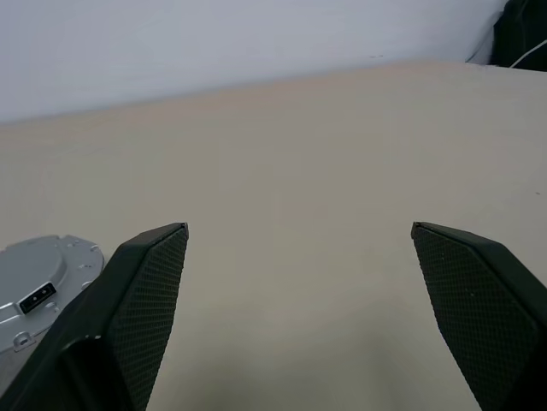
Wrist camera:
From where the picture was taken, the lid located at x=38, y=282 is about 0.180 m away.
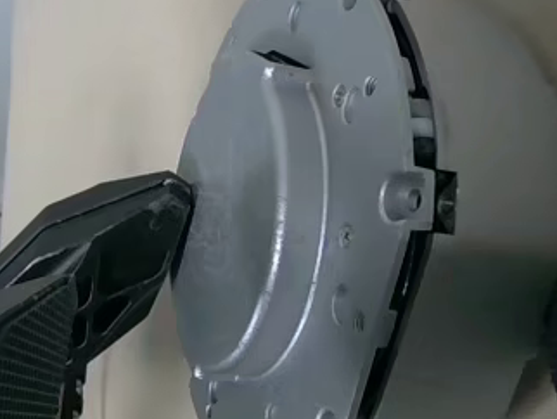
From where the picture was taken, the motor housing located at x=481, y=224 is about 0.083 m away.
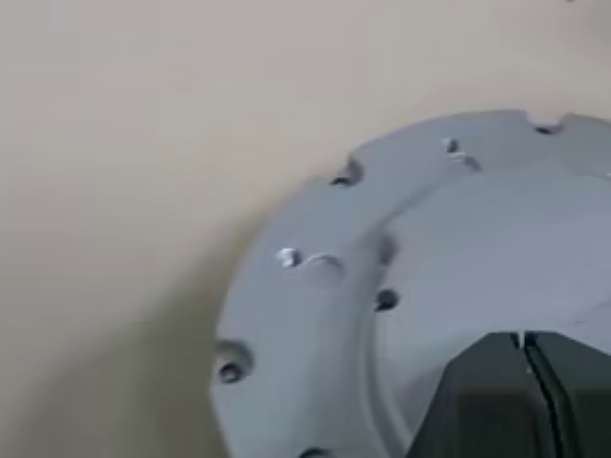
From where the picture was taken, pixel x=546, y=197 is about 0.122 m away.
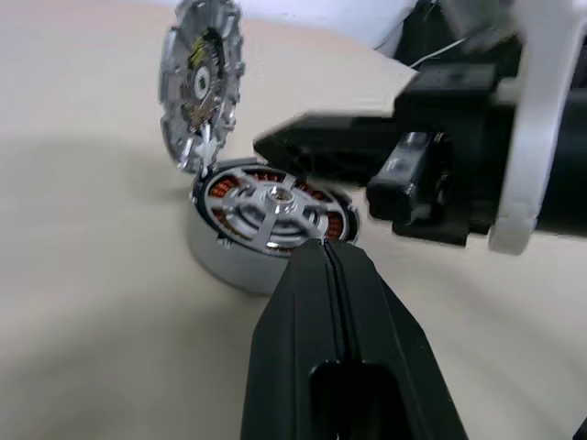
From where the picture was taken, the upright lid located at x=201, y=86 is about 0.170 m away.
